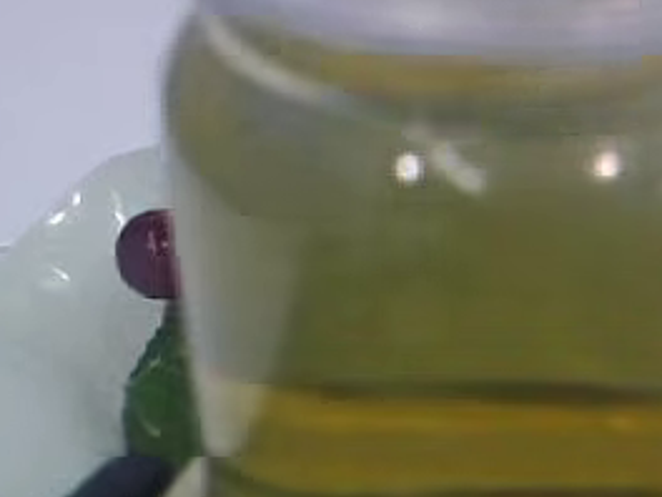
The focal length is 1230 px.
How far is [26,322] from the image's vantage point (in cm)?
27.4

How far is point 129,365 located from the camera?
0.27m

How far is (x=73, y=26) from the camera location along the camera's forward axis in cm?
53.7

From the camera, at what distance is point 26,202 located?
1.363 feet

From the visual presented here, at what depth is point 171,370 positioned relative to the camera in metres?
0.24

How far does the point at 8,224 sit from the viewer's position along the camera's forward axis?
404 mm

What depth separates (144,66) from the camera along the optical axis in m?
0.50

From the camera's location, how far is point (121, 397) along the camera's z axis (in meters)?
0.26
